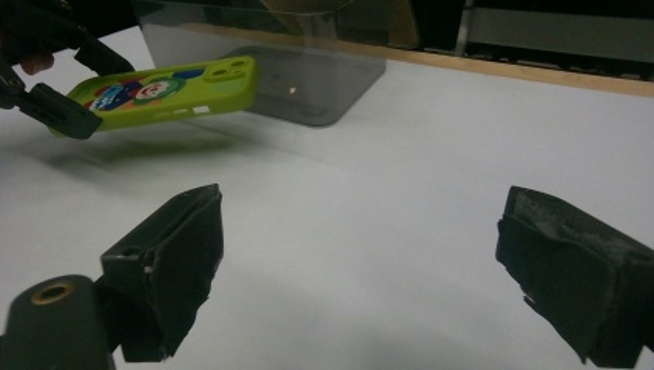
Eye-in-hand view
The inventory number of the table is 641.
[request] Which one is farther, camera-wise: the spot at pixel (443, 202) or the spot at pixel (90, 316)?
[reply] The spot at pixel (443, 202).
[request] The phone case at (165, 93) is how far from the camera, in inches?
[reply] 9.9 inches.
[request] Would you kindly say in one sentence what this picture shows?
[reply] The picture shows a green phone case held by a dark gripper over a white table, with a clear container behind it and another gripper's two fingers in the foreground.
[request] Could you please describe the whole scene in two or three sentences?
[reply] A dark gripper on the left holds a lime-green phone case with a colourful cartoon-like design above a white surface. Behind it stands a see-through container, and the background beyond the table edge is mostly dark. Two dark gripper fingers reach in from the lower left and lower right of the view.
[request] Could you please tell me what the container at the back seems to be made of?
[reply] It seems to be made of transparent plastic.
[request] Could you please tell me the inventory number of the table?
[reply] The table's inventory number is 641.
